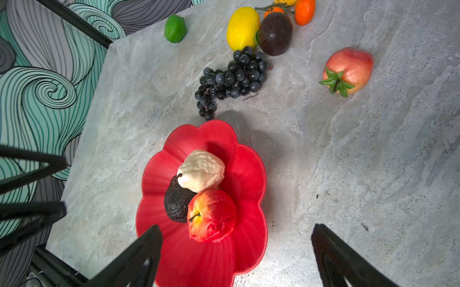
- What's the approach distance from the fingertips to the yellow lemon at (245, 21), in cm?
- 31.5cm along the approach axis.
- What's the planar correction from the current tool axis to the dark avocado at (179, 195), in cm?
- Go 9.3cm left and 10.7cm down.
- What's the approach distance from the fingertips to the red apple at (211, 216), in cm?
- 9.0cm along the approach axis.
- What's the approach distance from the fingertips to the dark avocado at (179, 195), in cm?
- 14.0cm along the approach axis.
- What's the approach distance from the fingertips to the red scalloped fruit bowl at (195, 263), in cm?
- 8.4cm along the approach axis.
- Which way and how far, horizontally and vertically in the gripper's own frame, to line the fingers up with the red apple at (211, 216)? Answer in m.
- The alignment correction needed for the red apple at (211, 216) in gripper coordinates is 0.032m left and 0.094m down.
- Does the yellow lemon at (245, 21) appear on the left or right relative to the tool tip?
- Right, that's it.
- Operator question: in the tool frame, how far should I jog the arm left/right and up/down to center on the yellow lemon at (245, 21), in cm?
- It's 1.8cm right and 14.4cm up in the gripper's frame.
